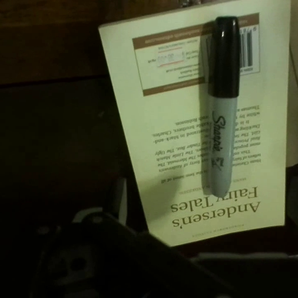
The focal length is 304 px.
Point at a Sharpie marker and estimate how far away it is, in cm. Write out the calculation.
Position in the image: (224, 108)
Opposite edges: (210, 107), (237, 107)
Size in pixels = 237 - 210 = 27 px
Real size: about 1.8 cm
Distance = focal length * real size / size in pixels = 304 * 1.8 / 27 = 20.3 cm
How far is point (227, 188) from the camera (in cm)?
24.4
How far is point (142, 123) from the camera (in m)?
0.226
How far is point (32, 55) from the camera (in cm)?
21.7
